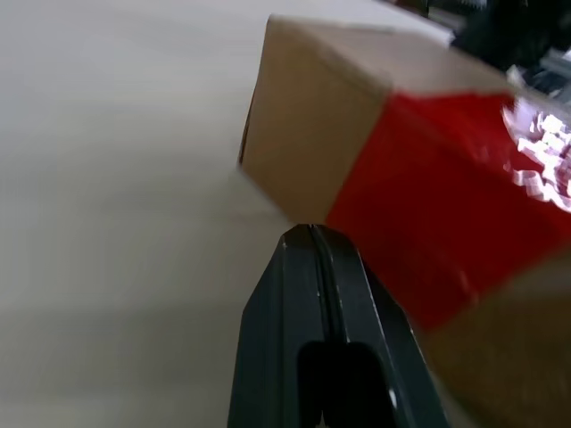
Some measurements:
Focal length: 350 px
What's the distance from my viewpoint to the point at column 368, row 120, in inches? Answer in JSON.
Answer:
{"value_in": 3.6}
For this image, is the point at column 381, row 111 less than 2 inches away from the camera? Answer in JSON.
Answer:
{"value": false}
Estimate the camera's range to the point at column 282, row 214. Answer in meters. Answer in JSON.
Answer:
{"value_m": 0.136}
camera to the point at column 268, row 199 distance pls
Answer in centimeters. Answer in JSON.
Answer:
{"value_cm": 14.1}
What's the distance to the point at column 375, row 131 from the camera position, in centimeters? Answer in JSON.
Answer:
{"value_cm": 9.0}
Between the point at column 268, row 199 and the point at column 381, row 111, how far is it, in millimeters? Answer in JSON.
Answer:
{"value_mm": 65}
